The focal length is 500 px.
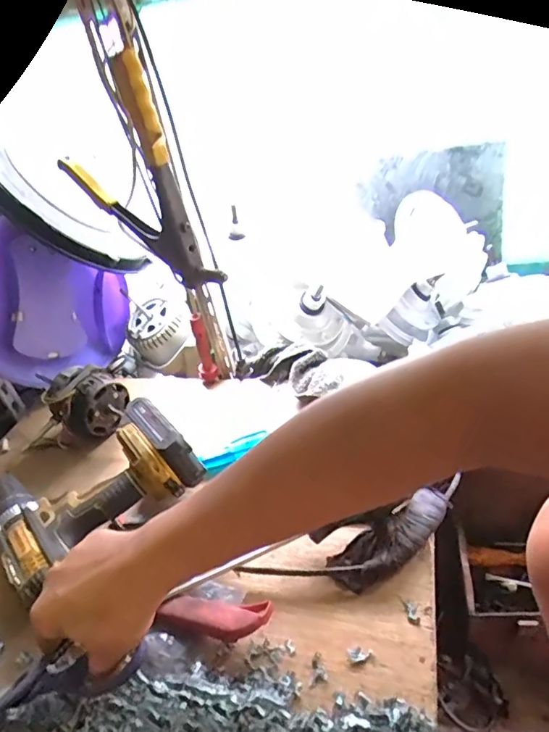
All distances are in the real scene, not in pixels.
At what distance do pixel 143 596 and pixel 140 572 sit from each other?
1.5cm

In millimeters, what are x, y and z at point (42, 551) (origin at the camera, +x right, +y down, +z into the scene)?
(-227, 181, 492)

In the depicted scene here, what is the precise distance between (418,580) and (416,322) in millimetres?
465

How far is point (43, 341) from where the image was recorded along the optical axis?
0.781 meters

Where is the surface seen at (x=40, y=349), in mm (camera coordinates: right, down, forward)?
(-361, -25, 778)

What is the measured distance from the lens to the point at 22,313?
756 mm

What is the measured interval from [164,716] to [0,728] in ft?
0.397

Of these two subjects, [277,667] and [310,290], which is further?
[310,290]

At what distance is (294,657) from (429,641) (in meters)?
0.114

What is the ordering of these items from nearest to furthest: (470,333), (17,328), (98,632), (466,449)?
(466,449) < (98,632) < (17,328) < (470,333)

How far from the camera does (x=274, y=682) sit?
411 millimetres

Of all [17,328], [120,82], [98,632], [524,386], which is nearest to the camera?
[524,386]

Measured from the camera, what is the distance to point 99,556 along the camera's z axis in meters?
0.344

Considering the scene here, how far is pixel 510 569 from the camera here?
0.728 meters

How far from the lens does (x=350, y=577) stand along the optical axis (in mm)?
464

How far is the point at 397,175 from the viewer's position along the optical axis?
928mm

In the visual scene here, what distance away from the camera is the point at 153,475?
0.525 metres

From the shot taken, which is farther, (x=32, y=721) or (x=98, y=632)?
(x=32, y=721)

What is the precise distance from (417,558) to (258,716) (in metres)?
0.193

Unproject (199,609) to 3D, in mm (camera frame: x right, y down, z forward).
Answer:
(-66, 215, 444)

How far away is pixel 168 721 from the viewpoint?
375mm

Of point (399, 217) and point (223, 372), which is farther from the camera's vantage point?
point (399, 217)

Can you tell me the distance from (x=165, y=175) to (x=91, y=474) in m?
0.382
